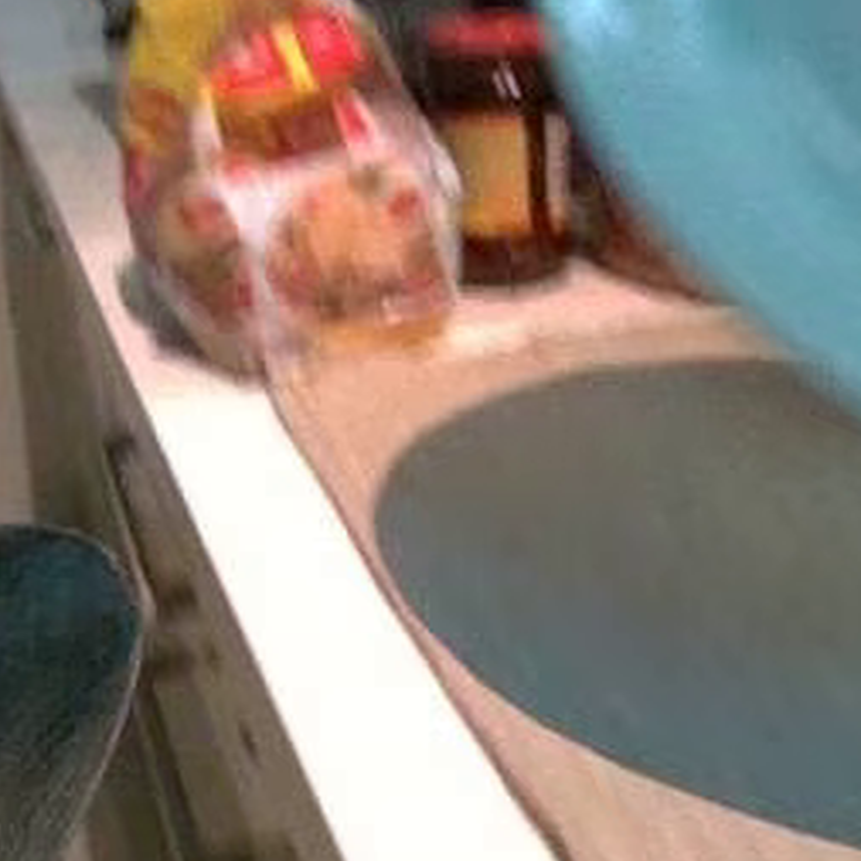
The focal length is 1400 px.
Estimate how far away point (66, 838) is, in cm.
9.3
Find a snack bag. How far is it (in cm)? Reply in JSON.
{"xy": [287, 178], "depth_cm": 46.8}
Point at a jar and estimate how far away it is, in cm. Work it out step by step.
Pixel: (491, 96)
Opposite edges: (476, 13), (531, 280)
Size in pixels = √((531 − 476)² + (280 − 13)²) = 273 px
Actual size ≈ 10.7 cm
Distance = focal length × actual size ÷ size in pixels = 1400 × 10.7 ÷ 273 = 54.9 cm
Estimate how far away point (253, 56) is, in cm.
46.2
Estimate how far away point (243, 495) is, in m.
0.394
